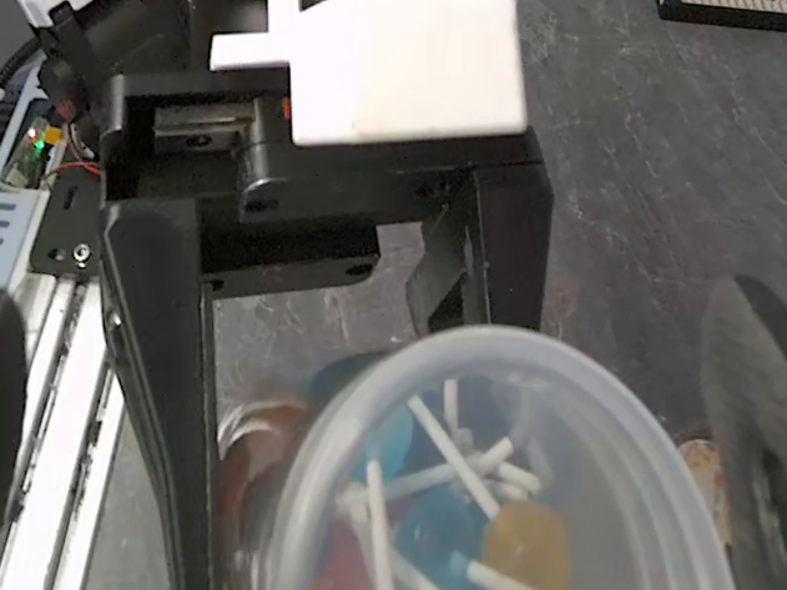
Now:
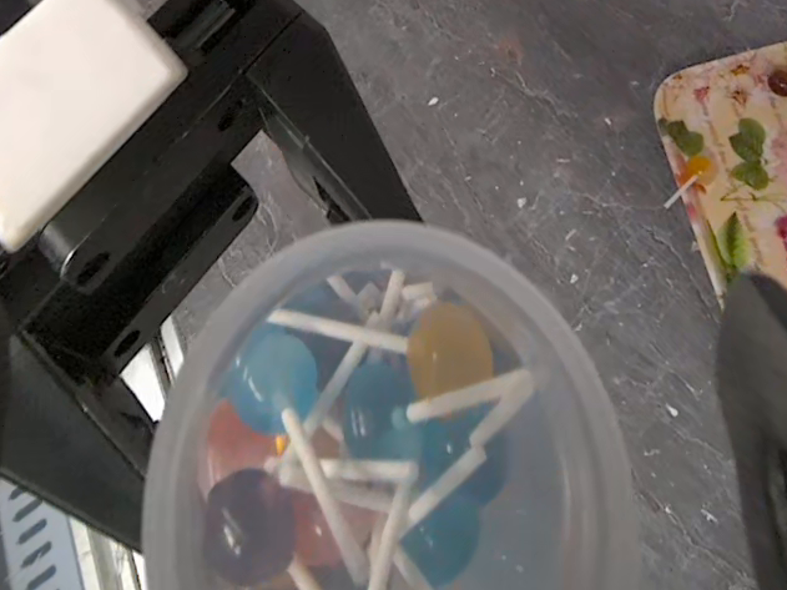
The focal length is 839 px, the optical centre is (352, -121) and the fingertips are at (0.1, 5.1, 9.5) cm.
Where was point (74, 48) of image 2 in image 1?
[471, 43]
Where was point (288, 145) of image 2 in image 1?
[448, 254]
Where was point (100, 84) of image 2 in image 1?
[468, 85]
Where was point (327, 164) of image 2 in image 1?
[487, 298]
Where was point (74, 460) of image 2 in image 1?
[173, 333]
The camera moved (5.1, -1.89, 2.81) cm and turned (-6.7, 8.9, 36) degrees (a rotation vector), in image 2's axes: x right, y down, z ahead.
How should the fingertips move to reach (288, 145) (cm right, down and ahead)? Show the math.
Match in image 1: (448, 254)
Lens distortion: small
Without the rotation = (448, 254) rotated by (6.7, -8.9, -36) degrees = (485, 60)
Disparity in x = 485 - 288 = 197 px
Pixels from centre = 485 - 352 = 133 px
Depth = (focal length * move right - pixels from centre * move ahead) / disparity = (839 * 5.1 - 133 * 2.81) / 197 = (4278.9 - 373.73) / 197 = 3905.17 / 197 = 19.8 cm
Right of the camera ≈ -1.5 cm
Down from the camera ≈ 5.9 cm
Offset = (right, down, depth) - fingertips = (-1.5, 5.9, 19.8) - (0.1, 5.1, 9.5) = (-1.6, 0.8, 10.3) cm
Would the fingertips close on that exact spot? no
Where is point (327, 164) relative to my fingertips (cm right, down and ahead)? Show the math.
Match in image 1: (487, 298)
Lens distortion: small
Without the rotation = (487, 298) rotated by (6.7, -8.9, -36) degrees = (536, 69)
Disparity in x = 536 - 327 = 209 px
Pixels from centre = 536 - 352 = 184 px
Depth = (focal length * move right - pixels from centre * move ahead) / disparity = (839 * 5.1 - 184 * 2.81) / 209 = (4278.9 - 517.04) / 209 = 3761.86 / 209 = 18.0 cm
Right of the camera ≈ -0.5 cm
Down from the camera ≈ 5.7 cm
Offset = (right, down, depth) - fingertips = (-0.5, 5.7, 18.0) - (0.1, 5.1, 9.5) = (-0.6, 0.6, 8.5) cm
Would the fingertips close on that exact spot? no
